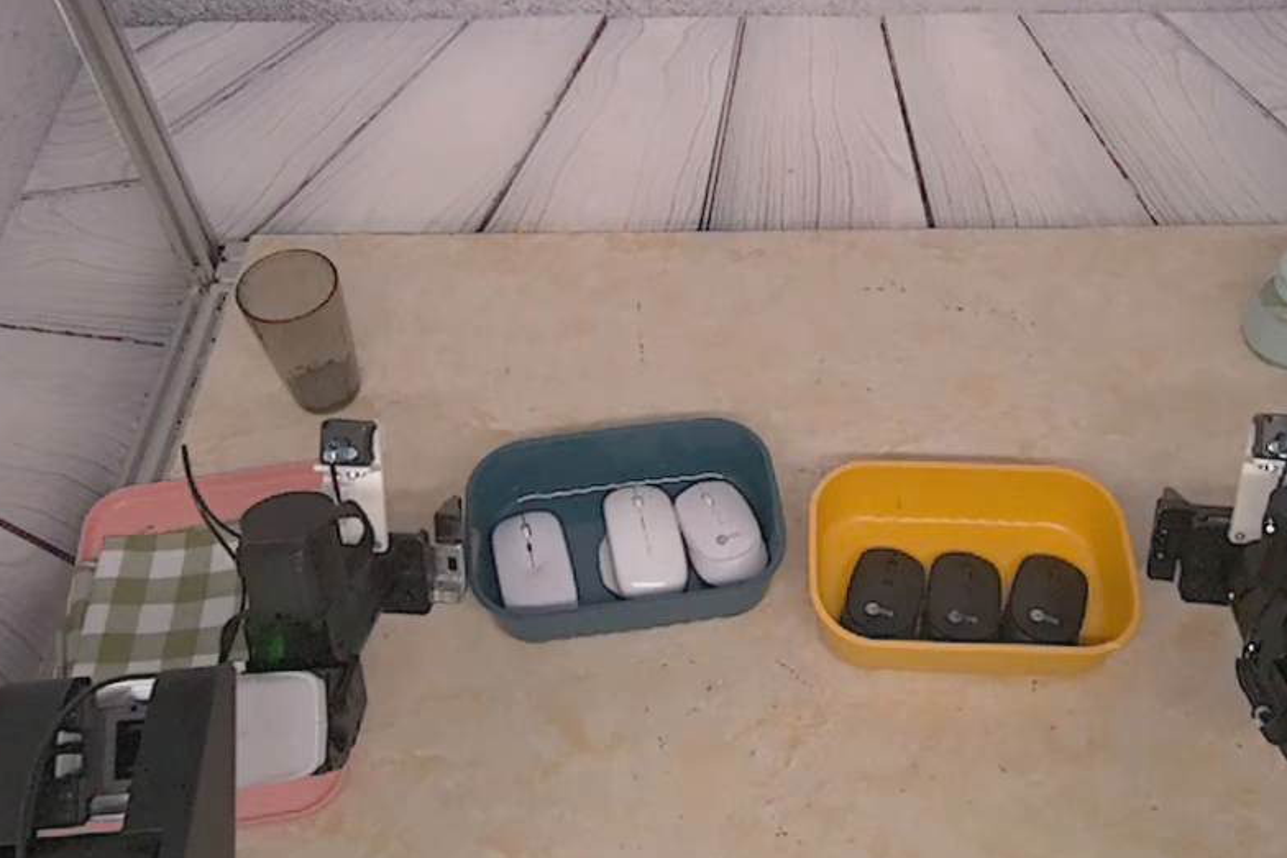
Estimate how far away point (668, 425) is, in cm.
108.1
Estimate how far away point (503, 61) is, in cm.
111.7
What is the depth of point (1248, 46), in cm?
111.2
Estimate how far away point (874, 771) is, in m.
0.897
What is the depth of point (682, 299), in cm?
120.8
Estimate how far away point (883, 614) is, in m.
0.941
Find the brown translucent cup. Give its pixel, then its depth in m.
(289, 296), 1.013 m
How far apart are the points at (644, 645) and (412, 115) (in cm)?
54.1
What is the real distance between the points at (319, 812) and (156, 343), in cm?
54.4
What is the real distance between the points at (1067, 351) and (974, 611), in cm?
32.1
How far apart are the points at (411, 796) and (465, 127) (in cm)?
60.2
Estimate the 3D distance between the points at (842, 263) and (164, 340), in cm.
67.4
